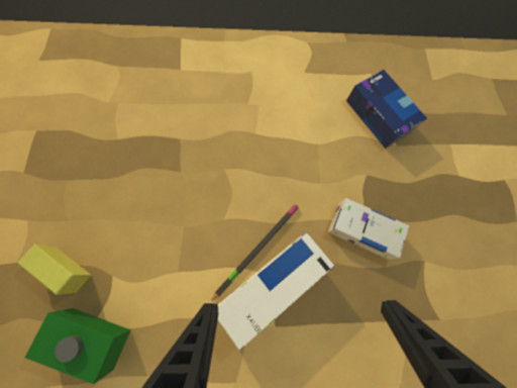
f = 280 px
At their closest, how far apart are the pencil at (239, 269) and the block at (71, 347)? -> ~86 millimeters
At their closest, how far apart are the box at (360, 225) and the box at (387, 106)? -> ~98 millimeters
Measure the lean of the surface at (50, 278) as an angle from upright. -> ~90°
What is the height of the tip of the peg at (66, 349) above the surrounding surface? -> ~8 millimeters
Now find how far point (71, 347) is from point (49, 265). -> ~83 millimeters
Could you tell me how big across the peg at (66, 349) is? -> ~20 millimeters
